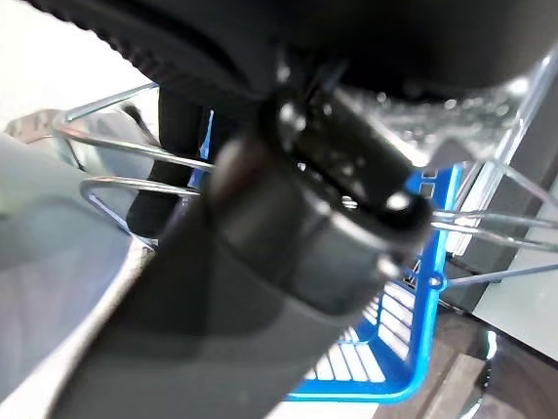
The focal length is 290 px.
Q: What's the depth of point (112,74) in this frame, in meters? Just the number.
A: 0.492
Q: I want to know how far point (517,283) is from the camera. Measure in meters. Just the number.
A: 0.741
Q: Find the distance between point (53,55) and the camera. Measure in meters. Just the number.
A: 0.458
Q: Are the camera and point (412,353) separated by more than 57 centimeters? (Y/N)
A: N
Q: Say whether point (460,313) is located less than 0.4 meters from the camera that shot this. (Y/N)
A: N
